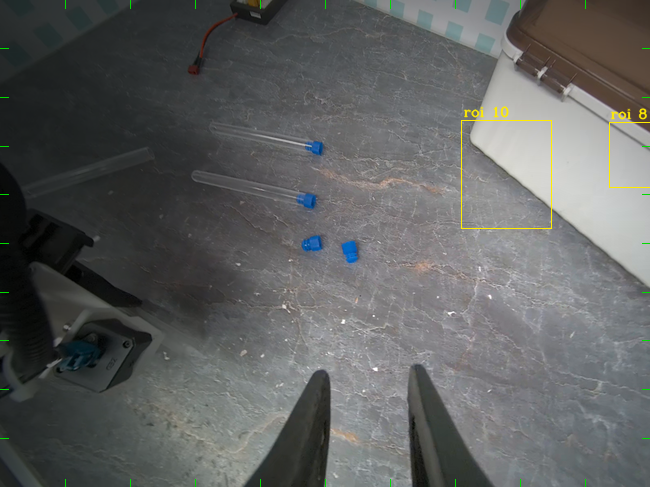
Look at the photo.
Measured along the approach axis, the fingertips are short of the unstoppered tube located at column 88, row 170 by 27.7 cm.
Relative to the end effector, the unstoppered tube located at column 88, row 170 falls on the left.
